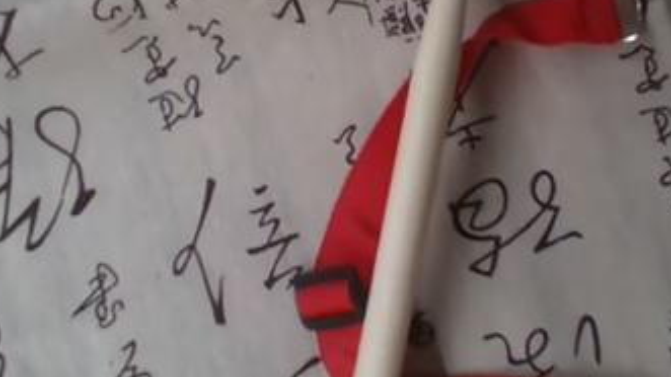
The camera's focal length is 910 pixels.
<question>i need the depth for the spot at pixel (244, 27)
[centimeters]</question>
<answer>32.2cm</answer>
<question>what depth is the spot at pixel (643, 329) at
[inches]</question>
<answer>12.2in</answer>
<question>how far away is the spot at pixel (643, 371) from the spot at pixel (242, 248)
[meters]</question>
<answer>0.144m</answer>
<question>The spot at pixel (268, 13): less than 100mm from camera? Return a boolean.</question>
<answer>False</answer>
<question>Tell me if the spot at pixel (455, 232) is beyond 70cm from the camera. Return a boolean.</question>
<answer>False</answer>
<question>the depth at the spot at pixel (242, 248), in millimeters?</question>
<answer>321mm</answer>
